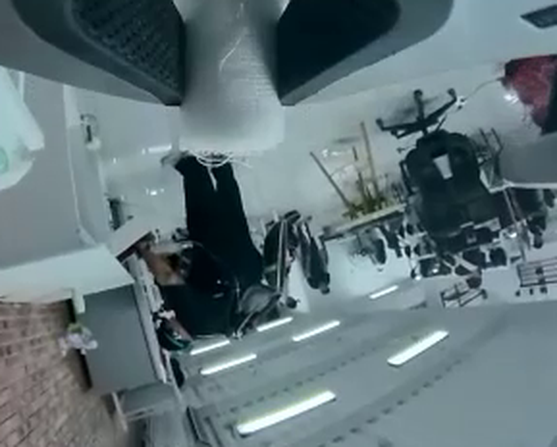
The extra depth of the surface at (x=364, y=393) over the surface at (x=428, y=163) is 111 centimeters.
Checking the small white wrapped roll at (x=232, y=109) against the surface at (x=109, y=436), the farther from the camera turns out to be the surface at (x=109, y=436).
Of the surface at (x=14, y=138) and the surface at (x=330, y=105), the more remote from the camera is the surface at (x=330, y=105).
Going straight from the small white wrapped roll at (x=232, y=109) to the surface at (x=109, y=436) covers 268 centimeters.
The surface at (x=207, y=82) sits 9 centimeters from the camera.
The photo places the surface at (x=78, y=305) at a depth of 112 centimeters.
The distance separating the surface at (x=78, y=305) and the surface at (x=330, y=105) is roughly 182 centimeters.
